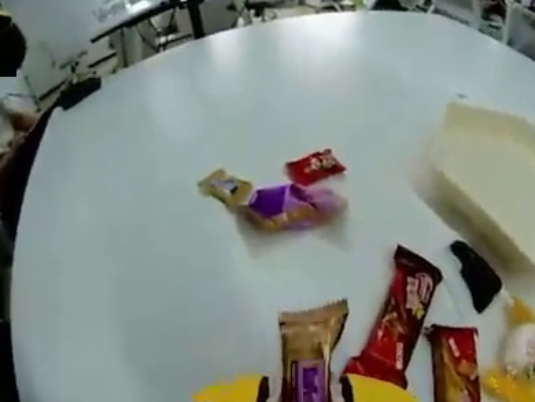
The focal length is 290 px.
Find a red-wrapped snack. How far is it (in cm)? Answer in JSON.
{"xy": [316, 166], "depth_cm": 22.7}
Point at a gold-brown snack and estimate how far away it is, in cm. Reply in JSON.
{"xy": [312, 331], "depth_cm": 14.0}
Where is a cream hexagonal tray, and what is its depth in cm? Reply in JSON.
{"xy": [508, 177], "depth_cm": 23.1}
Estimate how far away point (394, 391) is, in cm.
8.5
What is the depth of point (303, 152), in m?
0.25
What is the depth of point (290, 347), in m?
0.14
